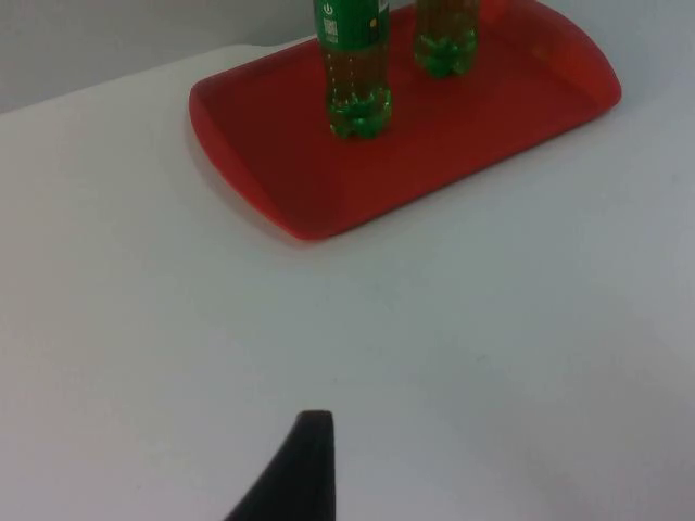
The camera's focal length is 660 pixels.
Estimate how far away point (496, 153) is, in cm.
59.3
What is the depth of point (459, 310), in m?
0.490
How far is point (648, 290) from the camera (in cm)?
49.3
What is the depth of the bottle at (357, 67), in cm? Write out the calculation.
True size ≈ 5.2 cm
Edges: (325, 69), (385, 67)
Size in pixels = √((385 - 325)² + (69 - 67)²) = 60 px
Distance = focal length × true size / size in pixels = 660 × 5.2 / 60 = 57.2 cm
